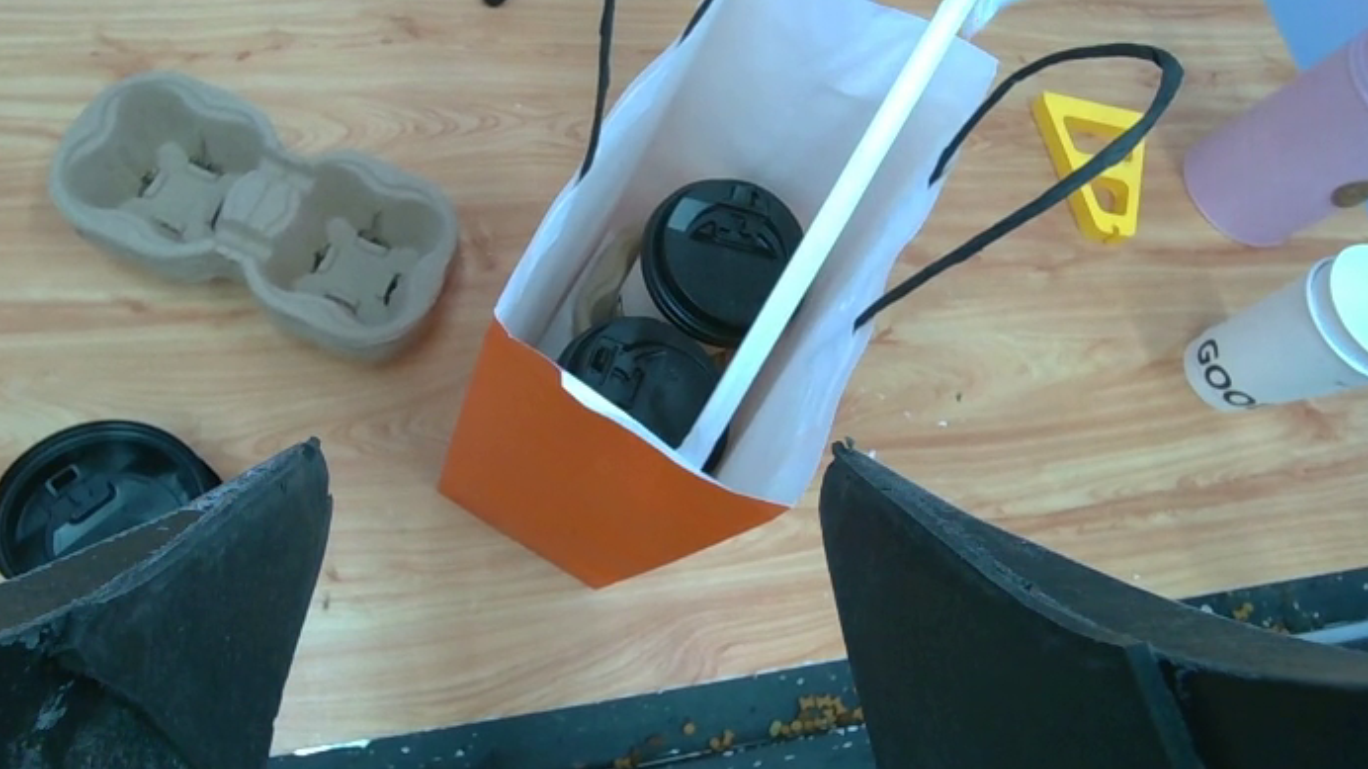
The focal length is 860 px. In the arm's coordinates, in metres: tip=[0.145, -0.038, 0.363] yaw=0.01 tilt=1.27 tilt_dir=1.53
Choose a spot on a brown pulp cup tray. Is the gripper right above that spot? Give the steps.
Brown pulp cup tray: pixel (180, 184)
Going straight down, the gripper lands at: (459, 623)
Gap right in the picture: about -0.180 m
Gap up in the picture: about 0.239 m
Picture right, in the arm's axes = (cos(yaw), sin(yaw)) = (cos(0.01), sin(0.01)) = (1.000, 0.010)
Picture up, in the arm's axes = (-sin(yaw), cos(yaw)) = (-0.010, 1.000)
Move = gap right * picture right + gap up * picture up = -0.180 * (1.000, 0.010) + 0.239 * (-0.010, 1.000) = (-0.182, 0.237) m
Target = tip + move = (0.145, -0.038) + (-0.182, 0.237) = (-0.037, 0.199) m
Distance to move = sqrt((-0.182)^2 + 0.237^2) = 0.299 m
Lined up (within 0.02 m)? 0.299 >= 0.02, so no
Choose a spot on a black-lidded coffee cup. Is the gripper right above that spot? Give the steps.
Black-lidded coffee cup: pixel (722, 234)
Going straight down, the gripper lands at: (459, 623)
Gap right in the picture: about 0.113 m
Gap up in the picture: about 0.180 m
Picture right, in the arm's axes = (cos(yaw), sin(yaw)) = (cos(0.01), sin(0.01)) = (1.000, 0.010)
Picture up, in the arm's axes = (-sin(yaw), cos(yaw)) = (-0.010, 1.000)
Move = gap right * picture right + gap up * picture up = 0.113 * (1.000, 0.010) + 0.180 * (-0.010, 1.000) = (0.111, 0.181) m
Target = tip + move = (0.145, -0.038) + (0.111, 0.181) = (0.256, 0.143) m
Distance to move = sqrt(0.111^2 + 0.181^2) = 0.212 m
Lined up (within 0.02 m)? 0.212 >= 0.02, so no
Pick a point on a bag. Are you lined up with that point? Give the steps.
Bag: pixel (750, 105)
Going straight down, the gripper lands at: (459, 623)
Gap right in the picture: about 0.111 m
Gap up in the picture: about 0.220 m
Picture right, in the arm's axes = (cos(yaw), sin(yaw)) = (cos(0.01), sin(0.01)) = (1.000, 0.010)
Picture up, in the arm's axes = (-sin(yaw), cos(yaw)) = (-0.010, 1.000)
Move = gap right * picture right + gap up * picture up = 0.111 * (1.000, 0.010) + 0.220 * (-0.010, 1.000) = (0.109, 0.221) m
Target = tip + move = (0.145, -0.038) + (0.109, 0.221) = (0.254, 0.183) m
Distance to move = sqrt(0.109^2 + 0.221^2) = 0.246 m
Lined up (within 0.02 m)? 0.246 >= 0.02, so no
